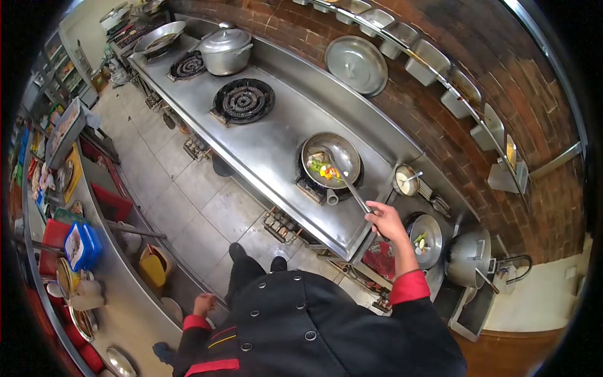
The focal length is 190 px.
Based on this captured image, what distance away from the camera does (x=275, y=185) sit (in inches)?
33.28

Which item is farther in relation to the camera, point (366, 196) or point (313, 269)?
point (313, 269)

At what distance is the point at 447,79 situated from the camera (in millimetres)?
401

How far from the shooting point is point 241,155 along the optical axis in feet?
2.817

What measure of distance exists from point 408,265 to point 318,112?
0.923 meters

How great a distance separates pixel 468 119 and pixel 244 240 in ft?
5.311

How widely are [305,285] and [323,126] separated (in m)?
0.903

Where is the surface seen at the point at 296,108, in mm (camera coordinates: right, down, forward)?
(-43, -481, 1083)

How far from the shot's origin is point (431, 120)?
2.400 ft

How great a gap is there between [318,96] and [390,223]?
86.6 centimetres

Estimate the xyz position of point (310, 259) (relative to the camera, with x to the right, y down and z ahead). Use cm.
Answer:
(5.6, 58.1, 152.2)

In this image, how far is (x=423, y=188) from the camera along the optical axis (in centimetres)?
94.2

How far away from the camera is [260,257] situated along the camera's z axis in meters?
1.418

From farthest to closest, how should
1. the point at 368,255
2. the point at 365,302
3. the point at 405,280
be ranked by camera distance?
1. the point at 365,302
2. the point at 368,255
3. the point at 405,280

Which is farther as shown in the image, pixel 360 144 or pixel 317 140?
pixel 360 144

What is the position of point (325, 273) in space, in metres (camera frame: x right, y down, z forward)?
(0.180, 0.707, 1.517)

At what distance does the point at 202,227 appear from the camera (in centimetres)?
137.3

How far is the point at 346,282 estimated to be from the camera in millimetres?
1465

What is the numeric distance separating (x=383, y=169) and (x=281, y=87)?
2.547 feet

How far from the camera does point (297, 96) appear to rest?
107.3cm

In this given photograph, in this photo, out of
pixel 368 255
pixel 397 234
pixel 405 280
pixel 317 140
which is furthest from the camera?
pixel 317 140

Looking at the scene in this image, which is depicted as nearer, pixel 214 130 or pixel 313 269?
pixel 214 130

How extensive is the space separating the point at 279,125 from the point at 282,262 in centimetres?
104.2
